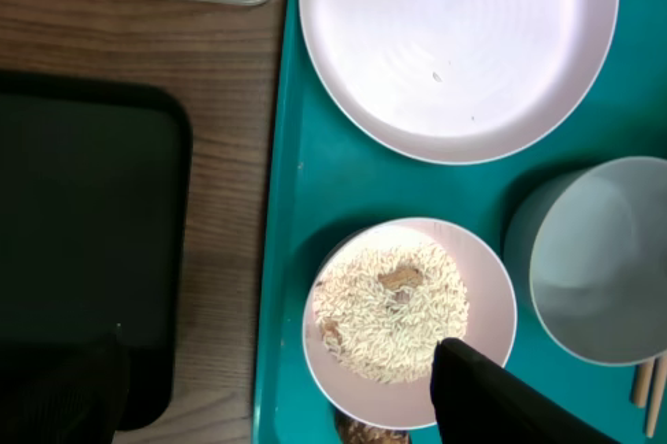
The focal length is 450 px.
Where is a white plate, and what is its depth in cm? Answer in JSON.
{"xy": [459, 37], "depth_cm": 26.7}
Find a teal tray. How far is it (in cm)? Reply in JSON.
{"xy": [349, 185], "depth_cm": 27.5}
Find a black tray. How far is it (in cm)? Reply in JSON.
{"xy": [17, 170], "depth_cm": 25.6}
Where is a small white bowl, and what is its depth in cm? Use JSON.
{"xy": [388, 404], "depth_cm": 26.0}
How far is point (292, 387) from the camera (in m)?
0.287
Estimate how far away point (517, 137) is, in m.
0.266
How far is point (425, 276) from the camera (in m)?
0.272
